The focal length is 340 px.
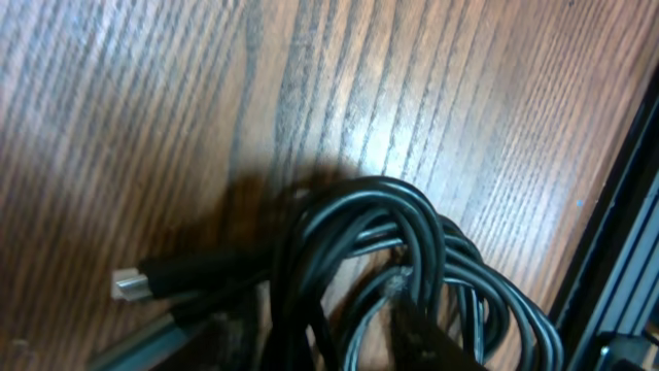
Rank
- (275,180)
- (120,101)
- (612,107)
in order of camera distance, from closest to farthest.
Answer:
(120,101) < (275,180) < (612,107)

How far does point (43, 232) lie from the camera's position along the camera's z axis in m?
0.089

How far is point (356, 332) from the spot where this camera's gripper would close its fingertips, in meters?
0.046

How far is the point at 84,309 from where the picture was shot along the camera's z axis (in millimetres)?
97

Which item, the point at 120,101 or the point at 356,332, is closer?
the point at 120,101

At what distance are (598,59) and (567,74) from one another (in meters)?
0.022

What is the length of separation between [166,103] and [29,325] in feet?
0.239

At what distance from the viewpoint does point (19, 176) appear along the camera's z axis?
84mm

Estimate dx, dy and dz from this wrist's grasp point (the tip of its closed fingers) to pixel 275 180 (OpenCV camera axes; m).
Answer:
(-0.017, -0.035, 0.016)

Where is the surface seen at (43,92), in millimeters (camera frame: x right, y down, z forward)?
(-71, -23, 82)

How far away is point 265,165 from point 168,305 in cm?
5.4

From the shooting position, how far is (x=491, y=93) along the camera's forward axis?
13.8cm

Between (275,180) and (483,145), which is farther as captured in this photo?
(483,145)

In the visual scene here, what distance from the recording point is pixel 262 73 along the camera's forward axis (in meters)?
0.101

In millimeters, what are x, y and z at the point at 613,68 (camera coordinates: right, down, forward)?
(141, -59, 166)

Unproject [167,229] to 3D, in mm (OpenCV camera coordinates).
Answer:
(-49, 13, 101)

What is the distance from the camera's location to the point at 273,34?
10.0 centimetres

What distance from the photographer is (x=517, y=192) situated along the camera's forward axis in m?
0.159

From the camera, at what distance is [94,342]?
0.330ft

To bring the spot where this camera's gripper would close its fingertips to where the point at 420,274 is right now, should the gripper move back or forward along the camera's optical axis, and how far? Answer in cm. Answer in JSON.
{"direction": "forward", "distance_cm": 2.8}

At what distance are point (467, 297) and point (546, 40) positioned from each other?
0.380 feet

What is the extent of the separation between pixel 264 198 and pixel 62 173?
2.16 inches

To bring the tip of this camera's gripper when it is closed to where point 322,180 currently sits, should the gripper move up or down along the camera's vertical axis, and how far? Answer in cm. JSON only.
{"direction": "up", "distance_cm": 3.6}

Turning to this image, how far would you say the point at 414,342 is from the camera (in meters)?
0.071

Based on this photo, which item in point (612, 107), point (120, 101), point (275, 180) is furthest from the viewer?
point (612, 107)

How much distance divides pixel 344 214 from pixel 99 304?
0.078m
